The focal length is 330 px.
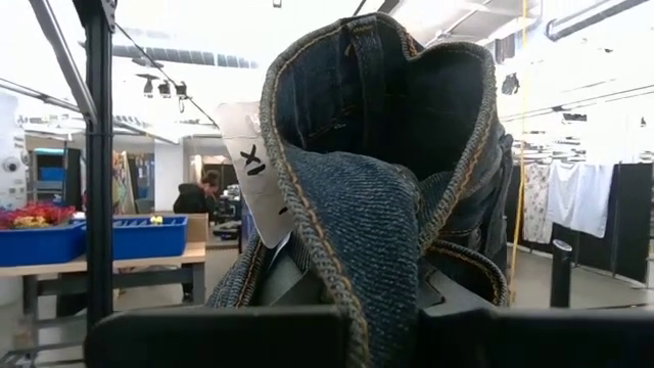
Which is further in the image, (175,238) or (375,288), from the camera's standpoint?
(175,238)

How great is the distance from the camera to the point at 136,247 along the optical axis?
6.371 feet

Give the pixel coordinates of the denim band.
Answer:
(378, 204)

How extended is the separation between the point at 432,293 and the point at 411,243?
0.048ft

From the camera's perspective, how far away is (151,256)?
1987mm

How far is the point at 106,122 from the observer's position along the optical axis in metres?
0.627

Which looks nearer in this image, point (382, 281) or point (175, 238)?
point (382, 281)

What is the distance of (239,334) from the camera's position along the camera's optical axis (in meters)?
0.034

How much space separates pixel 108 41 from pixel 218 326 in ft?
2.556

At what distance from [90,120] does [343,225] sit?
2.317 feet

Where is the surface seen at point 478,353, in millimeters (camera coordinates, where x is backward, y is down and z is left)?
(-38, 19, -17)

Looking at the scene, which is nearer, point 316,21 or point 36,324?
point 36,324

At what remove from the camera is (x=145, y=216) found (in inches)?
86.83

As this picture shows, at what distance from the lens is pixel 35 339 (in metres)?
2.171

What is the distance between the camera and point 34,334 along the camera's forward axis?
217.3 cm

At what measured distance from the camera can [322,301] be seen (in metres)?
0.060

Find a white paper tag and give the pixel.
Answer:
[250,189]

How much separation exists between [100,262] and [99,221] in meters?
0.079

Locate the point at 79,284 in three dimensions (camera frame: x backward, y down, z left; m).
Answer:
(-2.329, 0.708, 1.808)
